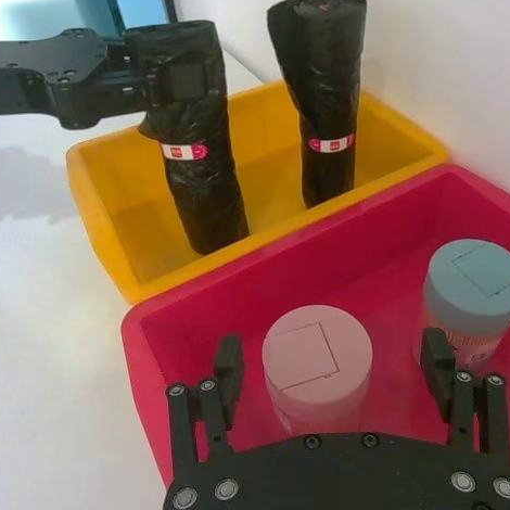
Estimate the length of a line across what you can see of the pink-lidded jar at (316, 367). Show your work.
True span: about 4.5 cm
Edge pixels: (264, 372), (372, 363)
Span in pixels = sqrt((372 - 264)^2 + (372 - 363)^2) = 108 px
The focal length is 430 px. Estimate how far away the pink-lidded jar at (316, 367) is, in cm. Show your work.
Distance = focal length * true span / span in pixels = 430 * 4.5 / 108 = 17.9 cm
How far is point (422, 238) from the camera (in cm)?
31.7
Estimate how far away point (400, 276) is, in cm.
30.9
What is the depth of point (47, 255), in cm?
34.1
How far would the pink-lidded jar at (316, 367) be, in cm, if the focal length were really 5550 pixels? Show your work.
Distance = focal length * true span / span in pixels = 5550 * 4.5 / 108 = 231.2 cm
